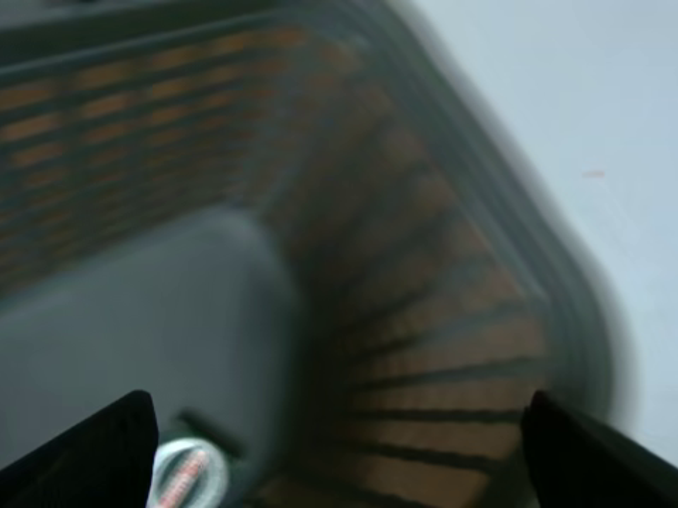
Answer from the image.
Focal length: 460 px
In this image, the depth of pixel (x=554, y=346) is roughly 0.256 m.
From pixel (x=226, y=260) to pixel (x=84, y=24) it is 0.255 m.
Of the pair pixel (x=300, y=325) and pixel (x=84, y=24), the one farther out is pixel (x=300, y=325).
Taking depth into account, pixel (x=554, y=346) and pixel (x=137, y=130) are 0.271 m apart.
